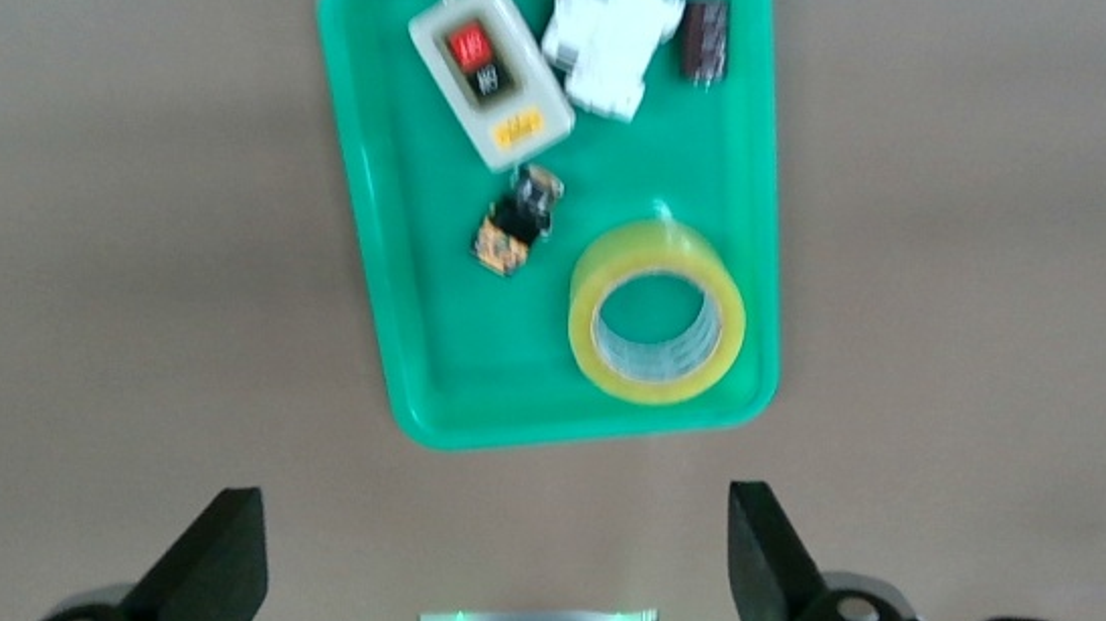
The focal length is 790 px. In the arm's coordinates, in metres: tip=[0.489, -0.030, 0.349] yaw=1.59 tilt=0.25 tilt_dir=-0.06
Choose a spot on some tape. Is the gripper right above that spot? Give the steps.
Tape: at (658, 316)
Going straight down, the gripper lands at: (541, 137)
Gap right in the picture: about 0.075 m
Gap up in the picture: about -0.140 m
Picture right, in the arm's axes = (cos(yaw), sin(yaw)) = (cos(1.59), sin(1.59)) = (-0.019, 1.000)
Picture up, in the arm's axes = (-sin(yaw), cos(yaw)) = (-1.000, -0.019)
Move = gap right * picture right + gap up * picture up = 0.075 * (-0.019, 1.000) + (-0.140) * (-1.000, -0.019) = (0.139, 0.078) m
Goal = tip + move = (0.489, -0.030) + (0.139, 0.078) = (0.628, 0.048) m
Distance to move = sqrt(0.139^2 + 0.078^2) = 0.159 m
Lined up (within 0.02 m)? 0.159 >= 0.02, so no
